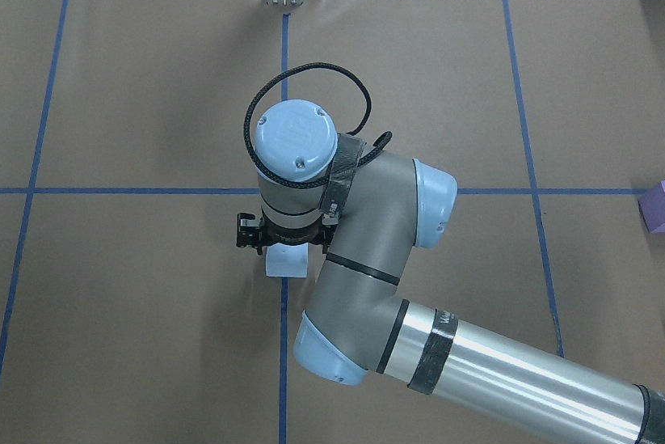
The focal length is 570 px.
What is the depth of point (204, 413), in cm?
77.7
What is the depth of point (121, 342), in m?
0.814
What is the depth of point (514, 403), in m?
0.490
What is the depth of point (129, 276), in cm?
85.0
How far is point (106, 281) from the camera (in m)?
0.845
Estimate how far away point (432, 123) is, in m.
0.946
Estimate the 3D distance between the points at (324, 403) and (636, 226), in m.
0.563
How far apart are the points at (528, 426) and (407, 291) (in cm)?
36.2
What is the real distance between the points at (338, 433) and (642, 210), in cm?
59.3
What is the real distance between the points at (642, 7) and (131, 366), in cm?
108.7
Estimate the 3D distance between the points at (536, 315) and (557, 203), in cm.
19.3
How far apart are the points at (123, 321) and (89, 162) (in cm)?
27.7
